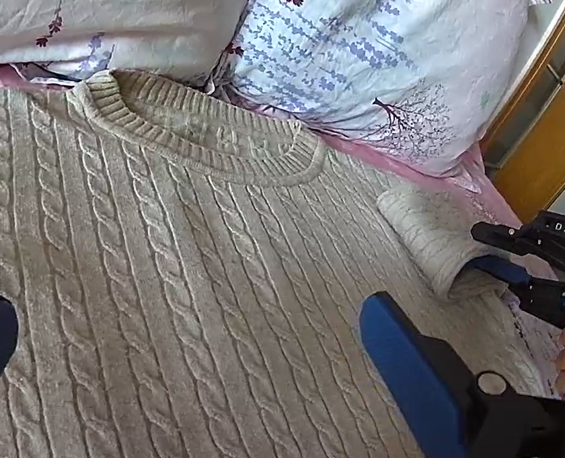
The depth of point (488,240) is 32.3 centimeters.
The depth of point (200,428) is 15.8 centimeters.
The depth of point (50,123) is 22.4 centimeters.
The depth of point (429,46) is 37.4 centimeters.
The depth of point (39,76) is 25.3 centimeters.
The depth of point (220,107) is 34.2 centimeters.
